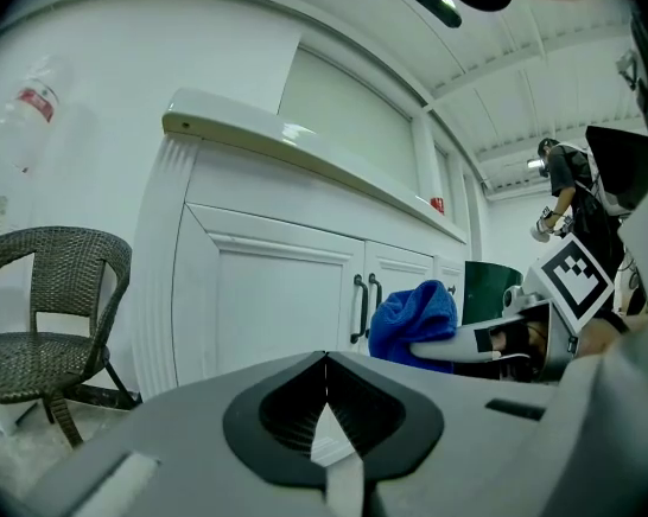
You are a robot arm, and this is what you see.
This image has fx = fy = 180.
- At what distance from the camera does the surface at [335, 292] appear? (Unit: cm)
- 29.9 cm
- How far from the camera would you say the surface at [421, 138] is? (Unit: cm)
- 176.5 cm
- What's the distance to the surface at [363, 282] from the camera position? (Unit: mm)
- 313 mm
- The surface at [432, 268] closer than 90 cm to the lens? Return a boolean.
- True
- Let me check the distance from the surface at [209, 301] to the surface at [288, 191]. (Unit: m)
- 0.186 m
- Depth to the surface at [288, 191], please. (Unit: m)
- 0.258 m
